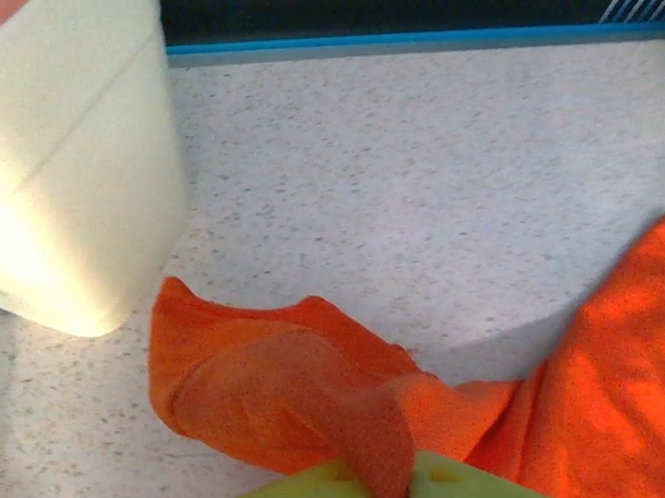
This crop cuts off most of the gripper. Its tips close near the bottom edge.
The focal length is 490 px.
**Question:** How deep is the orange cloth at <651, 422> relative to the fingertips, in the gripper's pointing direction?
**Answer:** About 19.5 centimetres

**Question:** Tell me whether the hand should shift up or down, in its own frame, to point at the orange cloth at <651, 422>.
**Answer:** Down

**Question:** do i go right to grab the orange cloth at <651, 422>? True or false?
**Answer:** True

